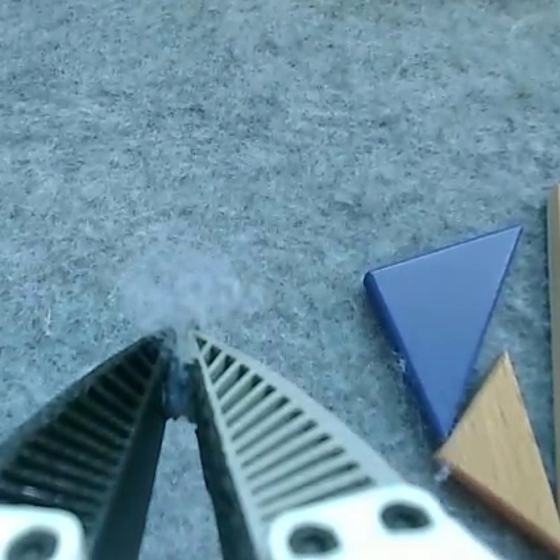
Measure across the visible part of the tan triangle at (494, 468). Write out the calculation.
Physical size ~ 2.0 cm
Edges: (459, 479), (540, 454)
Apparent size = sqrt((540 - 459)**2 + (479 - 454)**2) = 85 px
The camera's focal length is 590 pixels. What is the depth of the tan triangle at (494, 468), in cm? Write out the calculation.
Depth = focal length * physical size / apparent size = 590 * 2.0 / 85 = 13.9 cm
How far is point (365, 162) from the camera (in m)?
0.187
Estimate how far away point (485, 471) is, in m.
0.141
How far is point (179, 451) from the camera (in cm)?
15.5
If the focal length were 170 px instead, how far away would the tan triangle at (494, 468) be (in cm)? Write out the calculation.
Depth = focal length * physical size / apparent size = 170 * 2.0 / 85 = 4.0 cm
